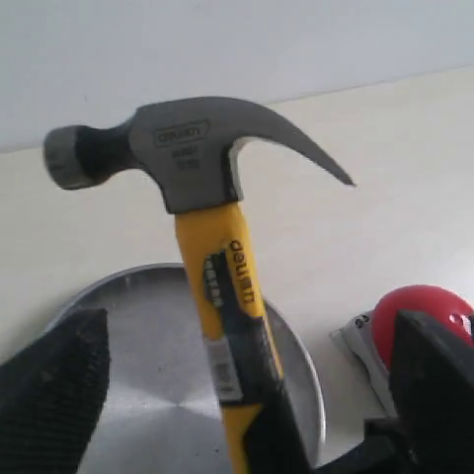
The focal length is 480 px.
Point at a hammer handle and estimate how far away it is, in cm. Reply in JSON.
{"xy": [213, 236], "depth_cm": 15.8}
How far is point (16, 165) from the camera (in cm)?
41.6
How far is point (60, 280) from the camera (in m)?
0.37
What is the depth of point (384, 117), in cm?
61.8
